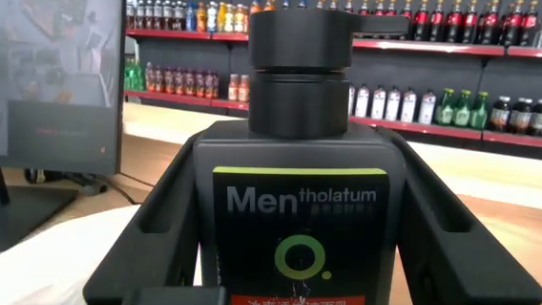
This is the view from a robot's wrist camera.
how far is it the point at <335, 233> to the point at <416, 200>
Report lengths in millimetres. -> about 24 mm
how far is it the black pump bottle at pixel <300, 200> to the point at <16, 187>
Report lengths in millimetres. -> about 692 mm
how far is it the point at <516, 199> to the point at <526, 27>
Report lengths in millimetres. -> about 1616 mm
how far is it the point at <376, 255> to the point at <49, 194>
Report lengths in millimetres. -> about 642 mm
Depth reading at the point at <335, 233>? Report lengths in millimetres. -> about 88 mm
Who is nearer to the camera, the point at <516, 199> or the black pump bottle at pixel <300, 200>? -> the black pump bottle at pixel <300, 200>
